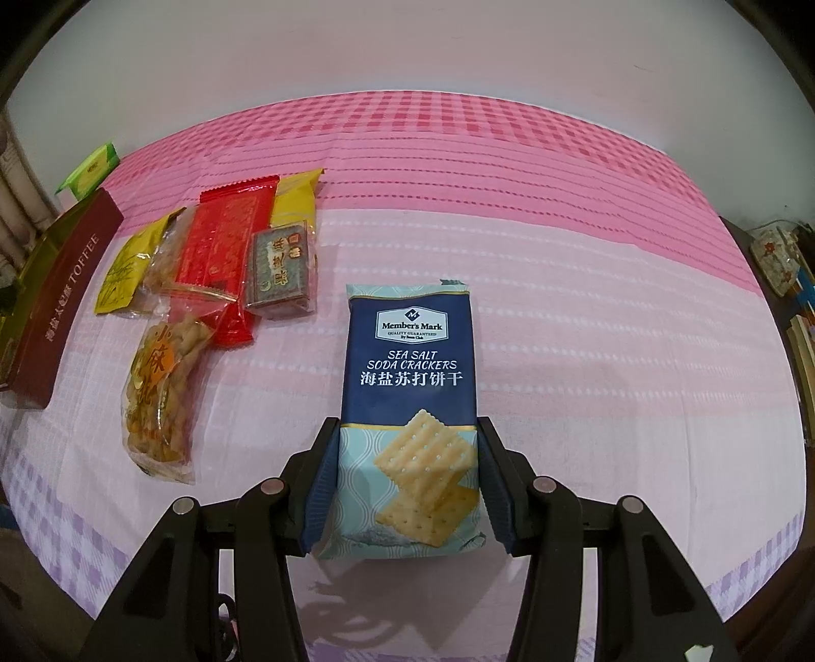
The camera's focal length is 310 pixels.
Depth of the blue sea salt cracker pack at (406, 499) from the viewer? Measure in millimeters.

99 millimeters

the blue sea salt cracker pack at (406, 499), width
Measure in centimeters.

4.9 centimeters

